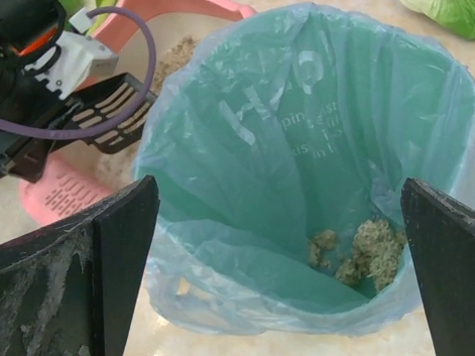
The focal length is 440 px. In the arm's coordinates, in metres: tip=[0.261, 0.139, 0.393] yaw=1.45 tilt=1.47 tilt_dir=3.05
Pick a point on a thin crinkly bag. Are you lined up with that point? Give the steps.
Thin crinkly bag: at (318, 108)
Going straight down, the gripper lands at: (335, 299)
Gap right in the image ≈ -0.010 m
Gap up in the image ≈ 0.178 m
Image right, in the arm's axes = (cos(yaw), sin(yaw)) = (cos(1.45), sin(1.45)) = (0.121, 0.993)
Image up, in the arm's axes = (-sin(yaw), cos(yaw)) = (-0.993, 0.121)
Move = gap right × image right + gap up × image up = -0.010 × (0.121, 0.993) + 0.178 × (-0.993, 0.121) = (-0.178, 0.012) m
New position = tip + move = (0.261, 0.139) + (-0.178, 0.012) = (0.083, 0.151) m
Distance to move = √((-0.178)² + 0.012²) = 0.178 m
Lined up (within 0.02 m)? 0.178 ≥ 0.02, so no
